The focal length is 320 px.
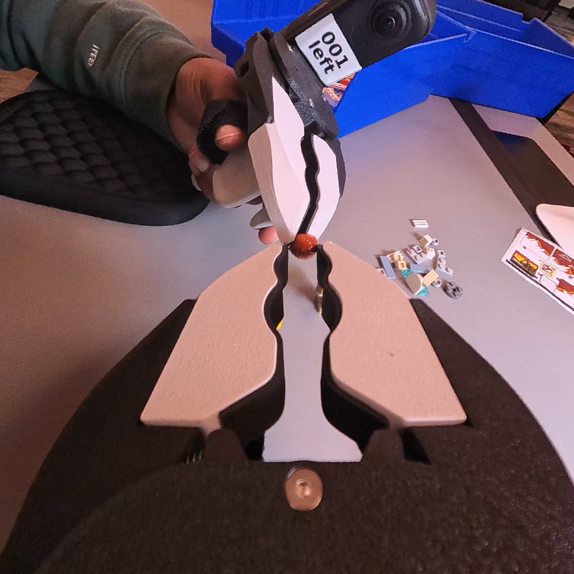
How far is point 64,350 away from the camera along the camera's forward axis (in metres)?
0.194

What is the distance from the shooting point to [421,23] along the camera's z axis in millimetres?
167

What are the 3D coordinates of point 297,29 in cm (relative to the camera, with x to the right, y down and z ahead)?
(0.8, -16.7, 19.2)

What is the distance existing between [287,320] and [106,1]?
0.298 m

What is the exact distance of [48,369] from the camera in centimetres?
18.8

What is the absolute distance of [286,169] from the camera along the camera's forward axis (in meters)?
0.141

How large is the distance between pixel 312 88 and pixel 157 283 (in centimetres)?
16.9

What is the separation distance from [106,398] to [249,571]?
45 mm

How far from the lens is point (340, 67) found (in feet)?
0.673

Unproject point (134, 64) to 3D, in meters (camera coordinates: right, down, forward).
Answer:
(-0.118, -0.177, 0.245)

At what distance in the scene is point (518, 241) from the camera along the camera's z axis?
33.7 centimetres

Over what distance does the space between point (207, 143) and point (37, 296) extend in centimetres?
14.4

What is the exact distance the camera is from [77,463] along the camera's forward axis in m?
0.061

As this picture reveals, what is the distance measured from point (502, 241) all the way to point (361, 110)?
0.218m

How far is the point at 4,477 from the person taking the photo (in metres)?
0.161

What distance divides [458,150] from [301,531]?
505 mm

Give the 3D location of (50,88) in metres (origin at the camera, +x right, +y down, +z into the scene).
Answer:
(-0.222, -0.191, 0.302)

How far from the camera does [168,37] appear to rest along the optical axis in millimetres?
241
